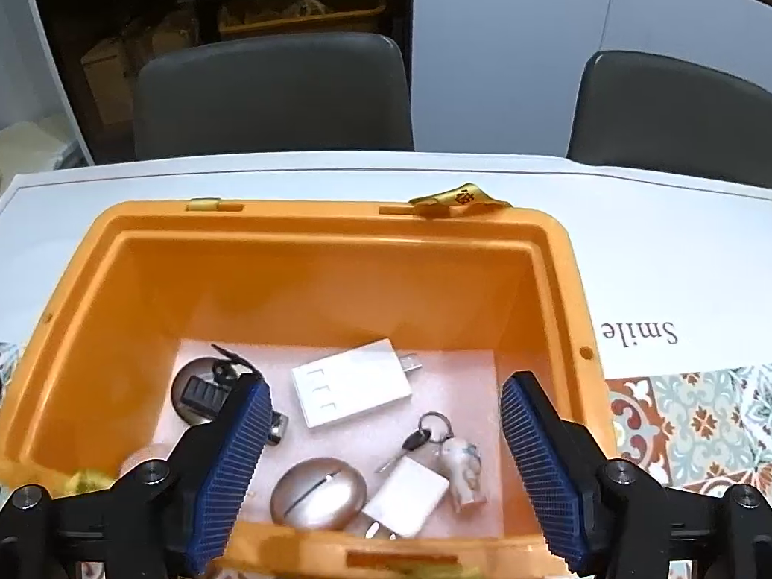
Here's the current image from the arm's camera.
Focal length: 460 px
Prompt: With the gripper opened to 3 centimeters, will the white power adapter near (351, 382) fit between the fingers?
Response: No.

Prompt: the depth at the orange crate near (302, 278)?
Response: ~28.7 centimeters.

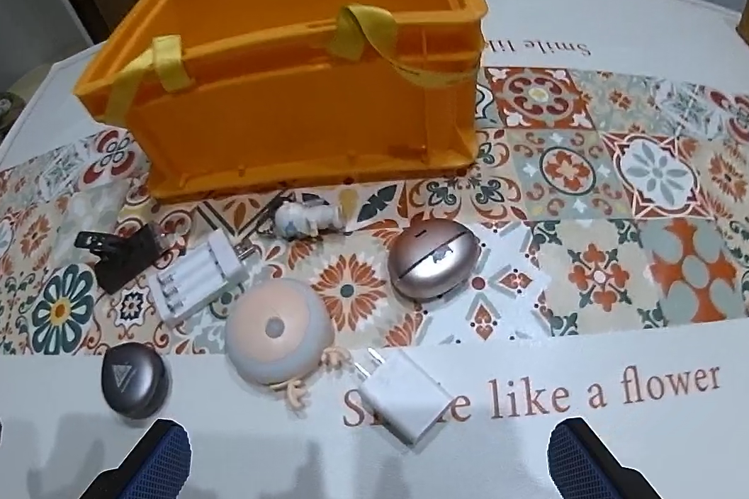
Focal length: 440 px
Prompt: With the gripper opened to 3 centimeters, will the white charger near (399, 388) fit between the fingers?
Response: No.

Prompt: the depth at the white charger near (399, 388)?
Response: ~25.0 centimeters.

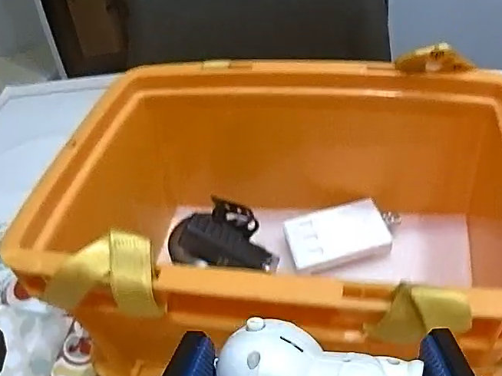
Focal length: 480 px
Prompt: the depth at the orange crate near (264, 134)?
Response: ~34.8 centimeters.

